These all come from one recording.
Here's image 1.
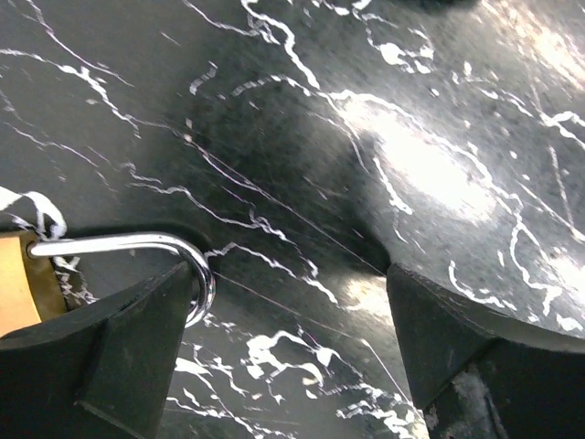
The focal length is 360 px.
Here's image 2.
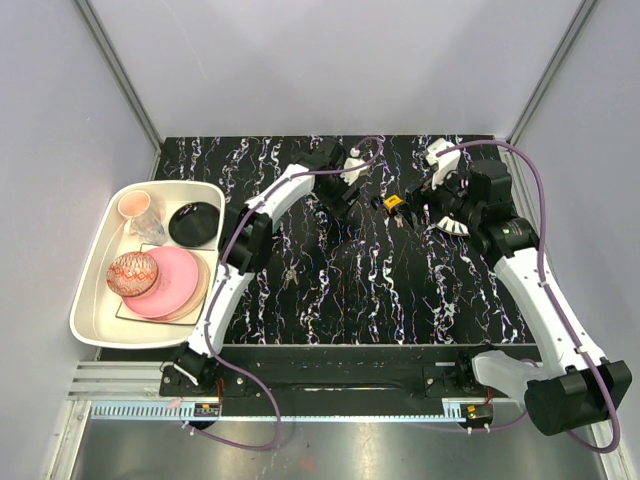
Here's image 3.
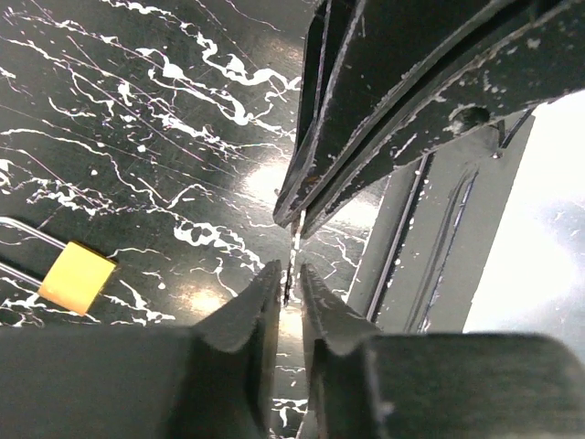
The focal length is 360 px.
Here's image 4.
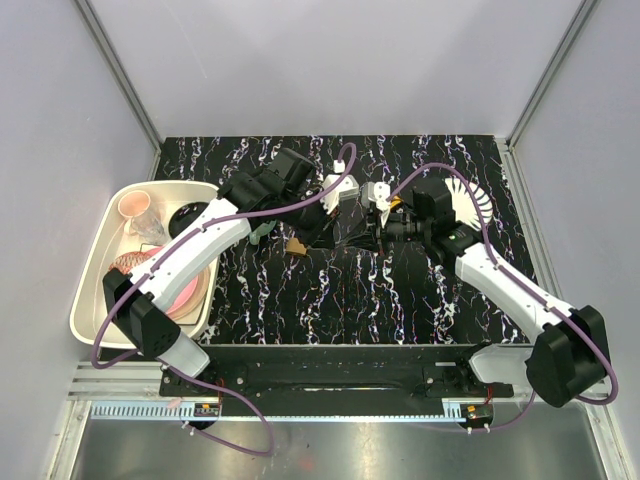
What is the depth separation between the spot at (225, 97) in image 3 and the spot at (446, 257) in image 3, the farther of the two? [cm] 7.4
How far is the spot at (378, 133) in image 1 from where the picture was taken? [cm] 13.5
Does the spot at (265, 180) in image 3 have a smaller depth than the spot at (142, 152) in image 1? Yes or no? no
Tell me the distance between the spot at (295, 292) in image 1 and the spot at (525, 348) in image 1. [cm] 10.4
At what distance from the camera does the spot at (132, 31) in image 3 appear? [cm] 33.2
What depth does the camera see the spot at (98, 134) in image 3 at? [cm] 33.2
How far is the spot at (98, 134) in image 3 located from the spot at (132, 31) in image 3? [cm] 10.2
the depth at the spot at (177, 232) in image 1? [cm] 14.7
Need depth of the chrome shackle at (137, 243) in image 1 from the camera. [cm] 14.5
